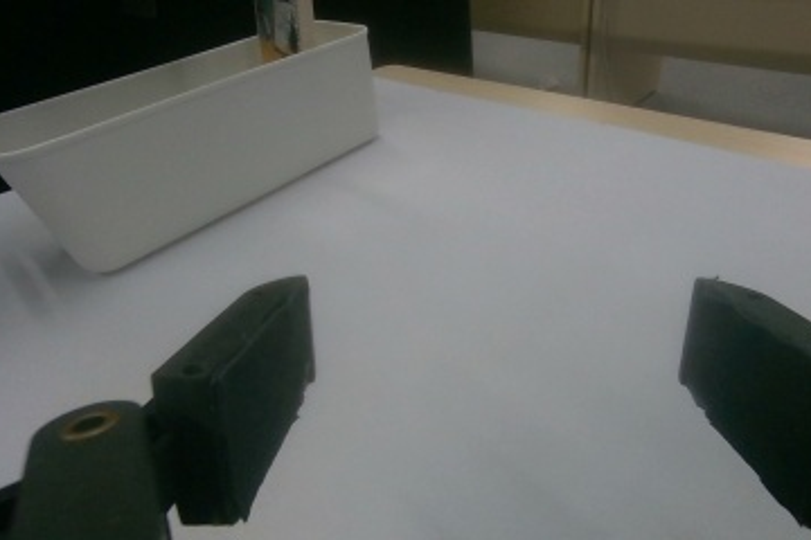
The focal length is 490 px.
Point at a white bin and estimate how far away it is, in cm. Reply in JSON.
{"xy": [136, 156], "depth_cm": 31.2}
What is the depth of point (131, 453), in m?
0.056
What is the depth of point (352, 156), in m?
0.438
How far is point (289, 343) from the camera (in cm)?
8.6
